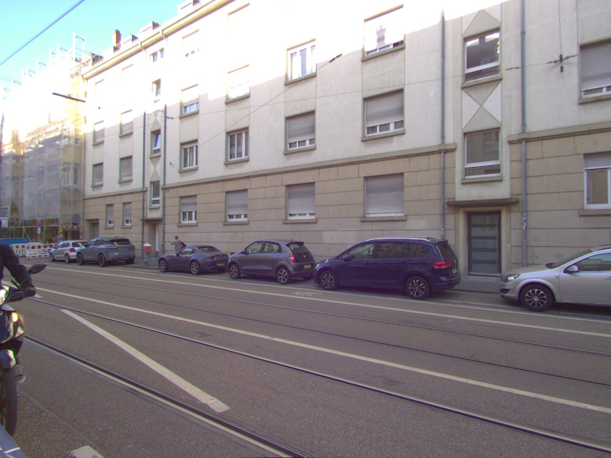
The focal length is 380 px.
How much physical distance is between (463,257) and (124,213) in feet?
75.2

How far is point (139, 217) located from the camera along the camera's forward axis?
25.4m

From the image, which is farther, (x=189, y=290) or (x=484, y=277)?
(x=484, y=277)

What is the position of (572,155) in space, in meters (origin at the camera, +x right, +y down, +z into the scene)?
(8.00, -2.13, 11.92)

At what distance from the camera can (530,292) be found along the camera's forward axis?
9.12 metres

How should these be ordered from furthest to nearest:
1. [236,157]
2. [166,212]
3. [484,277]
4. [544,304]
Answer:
[166,212] > [236,157] > [484,277] > [544,304]

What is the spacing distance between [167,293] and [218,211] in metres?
11.0

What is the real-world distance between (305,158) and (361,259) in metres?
7.54

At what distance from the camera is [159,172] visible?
2427 cm

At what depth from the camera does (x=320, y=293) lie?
37.0 ft

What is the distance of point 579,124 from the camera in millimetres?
11725

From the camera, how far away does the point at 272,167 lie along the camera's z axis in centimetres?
1869

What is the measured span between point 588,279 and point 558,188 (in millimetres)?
4563

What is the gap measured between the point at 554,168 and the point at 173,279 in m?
13.6

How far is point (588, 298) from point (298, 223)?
11.2 m

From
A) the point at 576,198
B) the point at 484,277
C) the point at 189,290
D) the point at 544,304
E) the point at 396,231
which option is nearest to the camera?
the point at 544,304

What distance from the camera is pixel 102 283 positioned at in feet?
41.9

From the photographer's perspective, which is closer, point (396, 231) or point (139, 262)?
point (396, 231)

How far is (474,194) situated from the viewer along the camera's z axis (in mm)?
13507

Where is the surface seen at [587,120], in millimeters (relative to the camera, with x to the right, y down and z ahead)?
(8318, -3115, 11778)

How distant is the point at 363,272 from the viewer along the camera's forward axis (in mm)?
11306

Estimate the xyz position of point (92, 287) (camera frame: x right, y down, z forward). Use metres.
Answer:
(-6.58, 1.75, 11.41)

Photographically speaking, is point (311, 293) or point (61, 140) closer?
point (311, 293)
